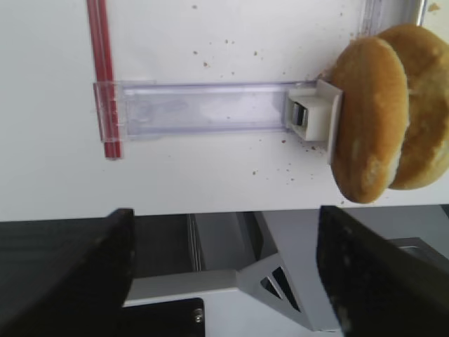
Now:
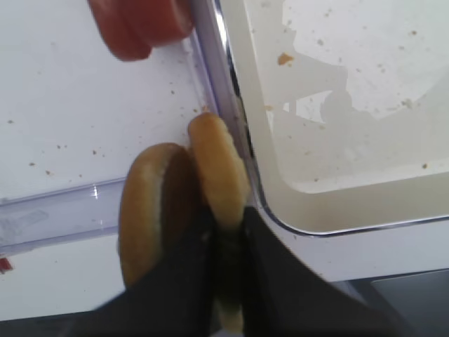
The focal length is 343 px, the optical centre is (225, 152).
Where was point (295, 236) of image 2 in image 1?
hidden
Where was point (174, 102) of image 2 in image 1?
[338, 23]
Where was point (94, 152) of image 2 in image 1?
[255, 53]
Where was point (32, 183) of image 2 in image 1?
[187, 72]
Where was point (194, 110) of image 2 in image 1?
[351, 34]
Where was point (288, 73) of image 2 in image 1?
[430, 19]
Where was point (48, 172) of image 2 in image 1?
[205, 64]
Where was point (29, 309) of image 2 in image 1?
[119, 204]
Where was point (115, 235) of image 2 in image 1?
[238, 137]
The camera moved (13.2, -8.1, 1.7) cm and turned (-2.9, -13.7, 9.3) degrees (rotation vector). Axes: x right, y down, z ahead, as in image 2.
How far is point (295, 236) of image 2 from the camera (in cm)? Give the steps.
In image 1: hidden, so can't triangulate
Depth by eye ~ 20.8 cm
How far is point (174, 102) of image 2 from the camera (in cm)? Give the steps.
In image 1: (338, 23)
Lens distortion: small
Without the rotation = (338, 23) rotated by (2.9, 13.7, -9.3) degrees = (414, -39)
Parallax in x = 414 - 174 = 240 px
Pixels from centre = 414 - 225 = 189 px
Depth = (focal length * move right - pixels from centre * move ahead) / parallax = (343 * 13.2 - 189 * 1.7) / 240 = (4527.6 - 321.3) / 240 = 4206.3 / 240 = 17.5 cm
